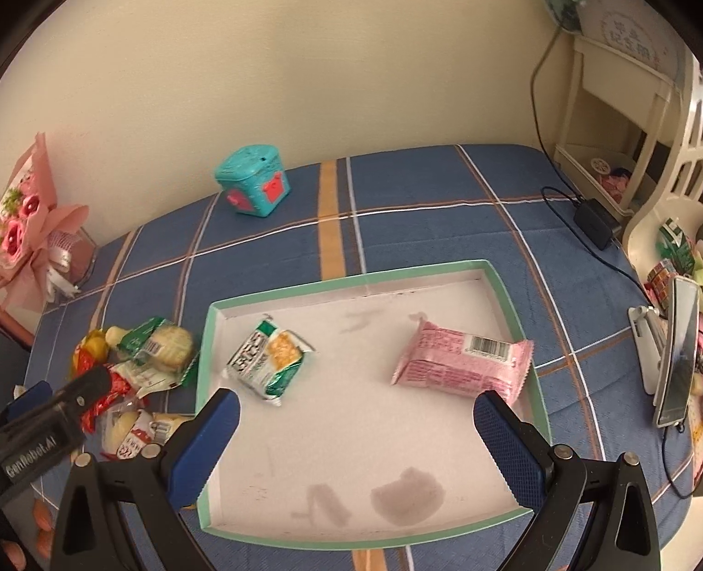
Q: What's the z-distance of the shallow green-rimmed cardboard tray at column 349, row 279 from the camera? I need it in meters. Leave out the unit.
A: 0.268
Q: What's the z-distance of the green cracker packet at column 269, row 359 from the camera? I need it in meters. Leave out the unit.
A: 0.232
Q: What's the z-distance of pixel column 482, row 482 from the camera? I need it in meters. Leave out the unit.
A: 0.169
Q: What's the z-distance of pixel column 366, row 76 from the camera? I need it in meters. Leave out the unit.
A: 0.364
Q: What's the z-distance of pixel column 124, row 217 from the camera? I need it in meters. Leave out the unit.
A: 0.479
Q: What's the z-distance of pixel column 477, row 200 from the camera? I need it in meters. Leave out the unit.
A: 0.346
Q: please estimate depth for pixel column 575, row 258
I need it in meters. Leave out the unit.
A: 0.275
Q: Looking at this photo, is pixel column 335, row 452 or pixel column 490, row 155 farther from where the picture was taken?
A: pixel column 490, row 155
